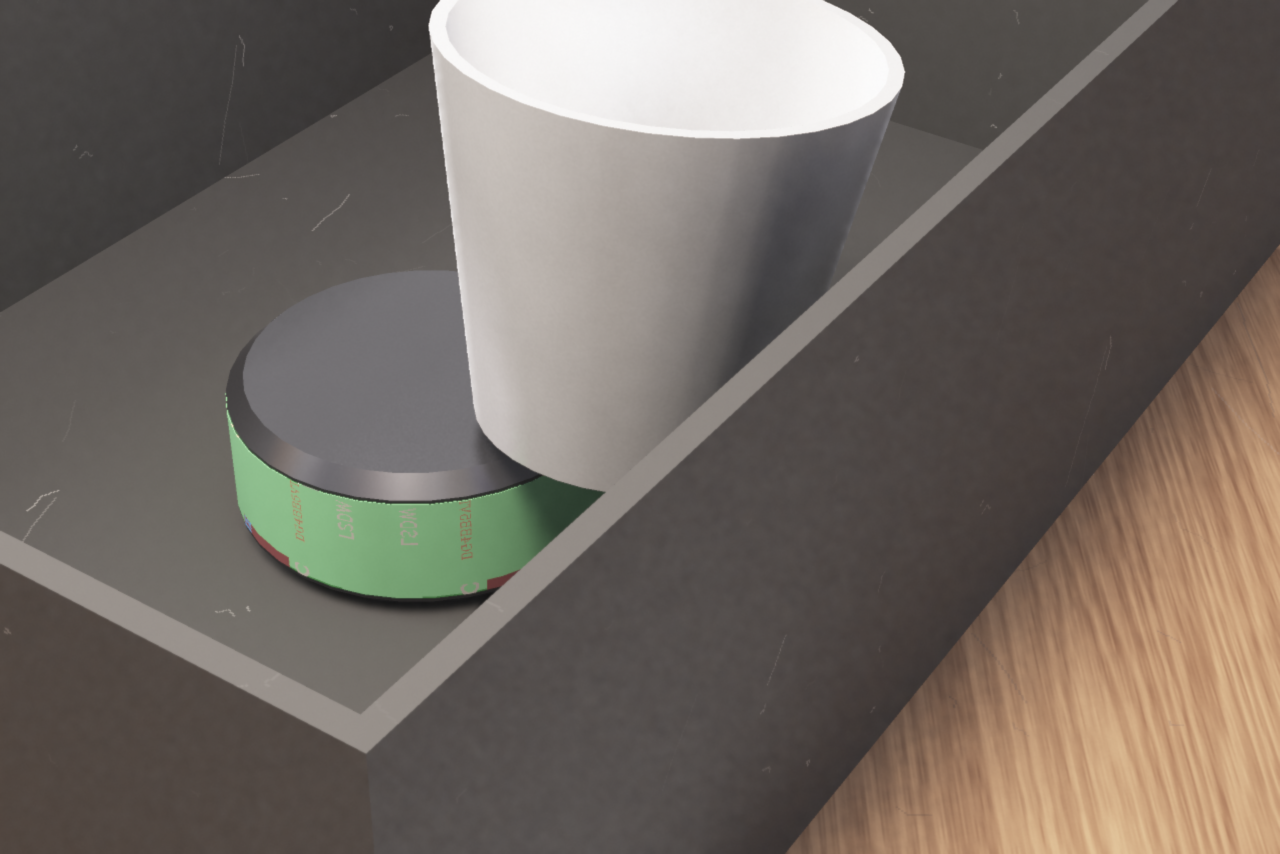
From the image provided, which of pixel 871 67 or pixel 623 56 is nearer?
pixel 871 67

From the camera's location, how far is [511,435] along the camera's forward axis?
0.426 m

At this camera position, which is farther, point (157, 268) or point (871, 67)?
point (157, 268)

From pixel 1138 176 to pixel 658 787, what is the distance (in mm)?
185

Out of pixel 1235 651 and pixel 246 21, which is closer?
pixel 1235 651

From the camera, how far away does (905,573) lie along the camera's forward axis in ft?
1.342

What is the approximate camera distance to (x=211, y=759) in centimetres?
28.0

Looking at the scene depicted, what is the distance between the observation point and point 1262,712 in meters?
0.441

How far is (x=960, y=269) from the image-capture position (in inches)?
14.83

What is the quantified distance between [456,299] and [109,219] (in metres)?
0.128

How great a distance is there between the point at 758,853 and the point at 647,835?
0.179 feet

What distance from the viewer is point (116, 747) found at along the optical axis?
293 millimetres

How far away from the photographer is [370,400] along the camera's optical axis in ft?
1.496

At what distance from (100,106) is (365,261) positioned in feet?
0.255

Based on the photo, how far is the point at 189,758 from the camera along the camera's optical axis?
28.3cm

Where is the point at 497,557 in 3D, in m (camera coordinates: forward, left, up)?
(0.449, 0.030, -0.027)

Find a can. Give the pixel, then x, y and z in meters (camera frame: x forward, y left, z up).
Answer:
(382, 449), at (0.442, 0.053, -0.005)

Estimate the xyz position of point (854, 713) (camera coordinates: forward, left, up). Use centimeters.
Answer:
(41.2, -4.1, -5.5)
